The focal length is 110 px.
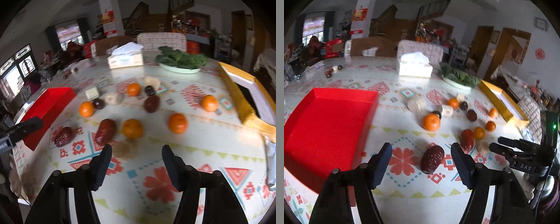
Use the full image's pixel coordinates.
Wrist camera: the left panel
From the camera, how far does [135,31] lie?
273.9cm

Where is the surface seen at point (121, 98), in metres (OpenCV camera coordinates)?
(-0.035, -0.046, 0.242)

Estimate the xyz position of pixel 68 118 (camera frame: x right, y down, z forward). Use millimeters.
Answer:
(-179, -1, 239)

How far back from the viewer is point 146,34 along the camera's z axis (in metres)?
0.672

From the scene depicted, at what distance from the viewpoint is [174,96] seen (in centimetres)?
23.3

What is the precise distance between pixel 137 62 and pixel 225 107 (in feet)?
1.126

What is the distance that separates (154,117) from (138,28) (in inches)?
158.24

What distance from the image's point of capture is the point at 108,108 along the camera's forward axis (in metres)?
0.237

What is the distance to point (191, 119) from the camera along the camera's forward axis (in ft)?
0.599

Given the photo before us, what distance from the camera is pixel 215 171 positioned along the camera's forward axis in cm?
6.3

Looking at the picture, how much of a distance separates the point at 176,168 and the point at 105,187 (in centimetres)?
10.9

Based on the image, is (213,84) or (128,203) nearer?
(128,203)

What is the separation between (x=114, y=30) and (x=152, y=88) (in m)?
2.699

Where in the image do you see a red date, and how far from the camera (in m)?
[105,131], 0.162 m

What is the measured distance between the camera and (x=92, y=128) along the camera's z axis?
0.671 feet

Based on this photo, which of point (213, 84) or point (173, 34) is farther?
point (173, 34)

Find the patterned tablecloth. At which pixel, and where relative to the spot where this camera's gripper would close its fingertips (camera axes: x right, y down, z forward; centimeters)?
(155, 172), offset (2.5, 3.8, 0.3)

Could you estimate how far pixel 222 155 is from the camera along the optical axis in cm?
12.2
